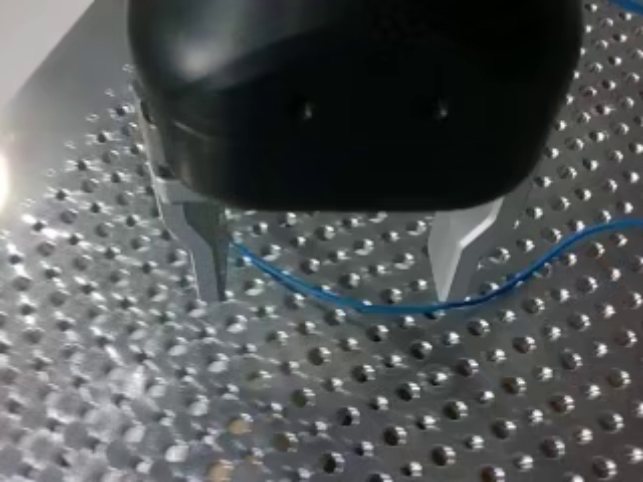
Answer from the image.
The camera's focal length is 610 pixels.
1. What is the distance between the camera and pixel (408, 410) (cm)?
25.6
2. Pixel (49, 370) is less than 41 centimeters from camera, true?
yes
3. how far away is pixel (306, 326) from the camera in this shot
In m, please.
0.275
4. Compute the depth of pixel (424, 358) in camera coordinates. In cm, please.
27.0
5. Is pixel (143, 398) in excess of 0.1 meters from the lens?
yes
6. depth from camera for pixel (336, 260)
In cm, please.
29.3
